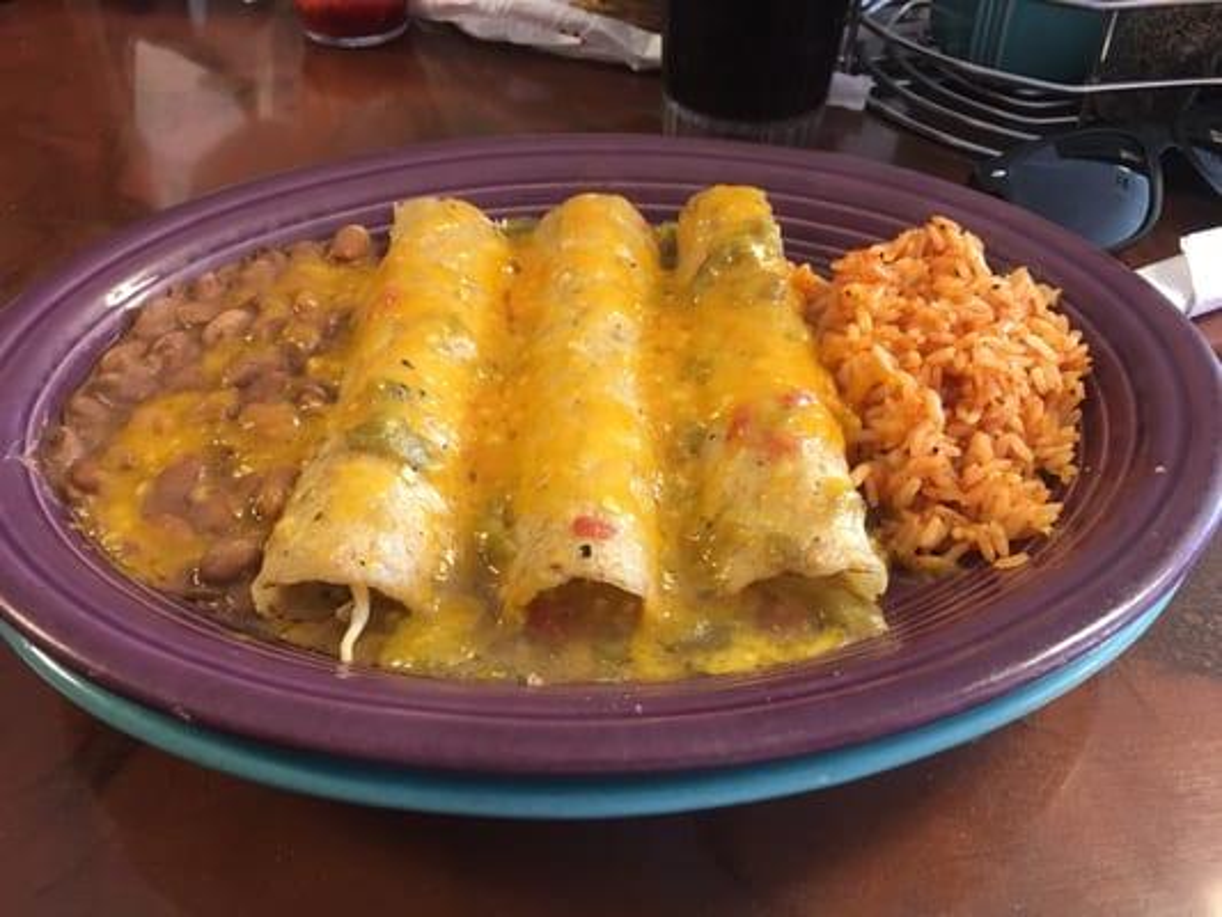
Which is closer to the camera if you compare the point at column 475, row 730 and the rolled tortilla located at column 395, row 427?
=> The point at column 475, row 730
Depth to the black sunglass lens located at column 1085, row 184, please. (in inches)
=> 27.7 inches
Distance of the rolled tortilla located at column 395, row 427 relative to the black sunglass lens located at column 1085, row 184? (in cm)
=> 30.0 centimetres
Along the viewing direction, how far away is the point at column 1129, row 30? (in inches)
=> 29.0 inches
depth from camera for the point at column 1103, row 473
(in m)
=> 0.536 metres
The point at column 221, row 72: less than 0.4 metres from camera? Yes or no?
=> No
